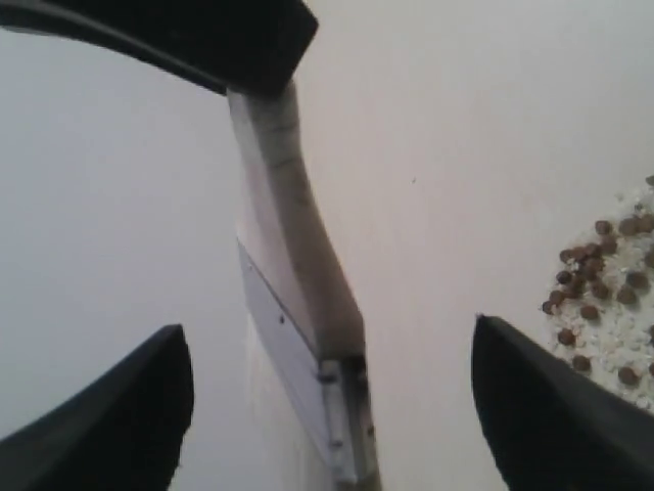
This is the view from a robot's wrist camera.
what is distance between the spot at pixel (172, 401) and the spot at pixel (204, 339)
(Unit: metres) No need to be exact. approximately 0.46 m
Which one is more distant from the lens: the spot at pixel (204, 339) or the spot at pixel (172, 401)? the spot at pixel (204, 339)
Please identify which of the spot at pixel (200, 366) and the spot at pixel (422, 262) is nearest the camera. the spot at pixel (422, 262)
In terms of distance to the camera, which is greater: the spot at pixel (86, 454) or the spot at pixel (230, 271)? the spot at pixel (230, 271)
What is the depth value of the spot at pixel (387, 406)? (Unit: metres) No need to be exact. approximately 0.40 m
